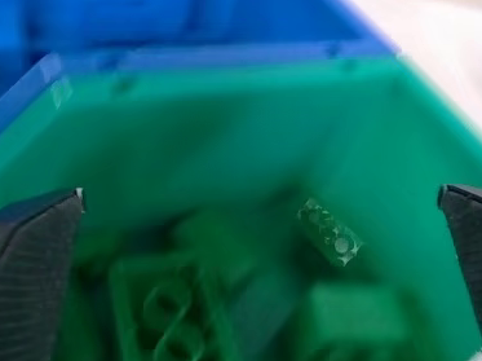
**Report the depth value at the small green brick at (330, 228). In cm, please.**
approx. 22.5 cm

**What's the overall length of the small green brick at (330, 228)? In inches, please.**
approx. 1.2 in

